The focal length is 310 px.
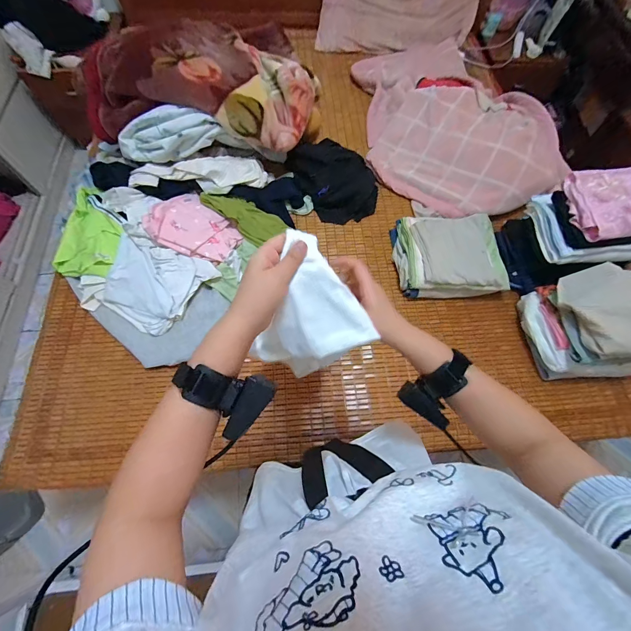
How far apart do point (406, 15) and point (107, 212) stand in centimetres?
164.9

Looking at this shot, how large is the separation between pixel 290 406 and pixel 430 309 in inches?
21.00

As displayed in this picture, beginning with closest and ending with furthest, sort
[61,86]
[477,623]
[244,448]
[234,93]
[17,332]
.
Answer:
[477,623] → [244,448] → [234,93] → [17,332] → [61,86]

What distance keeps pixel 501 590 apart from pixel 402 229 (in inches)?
37.96

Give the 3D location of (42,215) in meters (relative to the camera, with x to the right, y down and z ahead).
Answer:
(-1.392, -0.509, 1.593)

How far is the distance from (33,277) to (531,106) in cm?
231.0

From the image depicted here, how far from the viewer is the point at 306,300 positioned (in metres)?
0.356

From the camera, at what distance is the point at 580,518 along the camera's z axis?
24.3 centimetres

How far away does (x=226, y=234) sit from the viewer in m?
0.995

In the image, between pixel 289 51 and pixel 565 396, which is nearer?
pixel 565 396

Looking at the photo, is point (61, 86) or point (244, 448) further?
point (61, 86)

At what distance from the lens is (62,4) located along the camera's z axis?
1.507m

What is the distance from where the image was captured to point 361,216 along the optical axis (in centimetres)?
110.5

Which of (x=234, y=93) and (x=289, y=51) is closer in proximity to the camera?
(x=234, y=93)

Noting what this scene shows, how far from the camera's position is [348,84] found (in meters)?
1.447

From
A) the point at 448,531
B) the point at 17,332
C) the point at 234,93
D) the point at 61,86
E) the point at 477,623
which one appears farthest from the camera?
the point at 61,86

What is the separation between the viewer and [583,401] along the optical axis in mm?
958

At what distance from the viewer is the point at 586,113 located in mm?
1736

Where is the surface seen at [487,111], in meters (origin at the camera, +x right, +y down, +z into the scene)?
(0.662, -0.785, 1.202)

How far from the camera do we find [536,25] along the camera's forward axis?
1726 mm

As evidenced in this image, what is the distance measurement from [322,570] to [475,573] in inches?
3.92

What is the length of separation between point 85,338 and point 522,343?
4.273 ft

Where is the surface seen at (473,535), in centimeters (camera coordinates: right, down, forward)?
(11.5, 16.0, 22.8)
